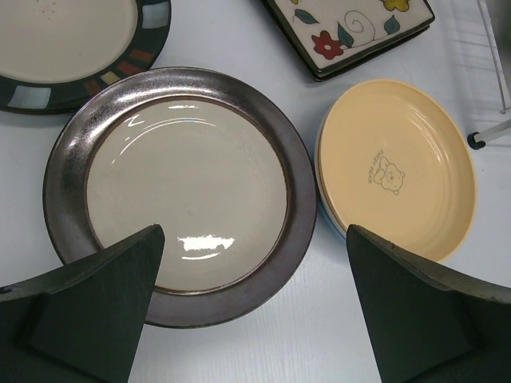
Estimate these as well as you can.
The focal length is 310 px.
Relative to the gripper, the tan plate at (396,167) is on the right.
Measured against the tan plate at (396,167), the glossy cream plate at (187,167) falls to the left in the image.
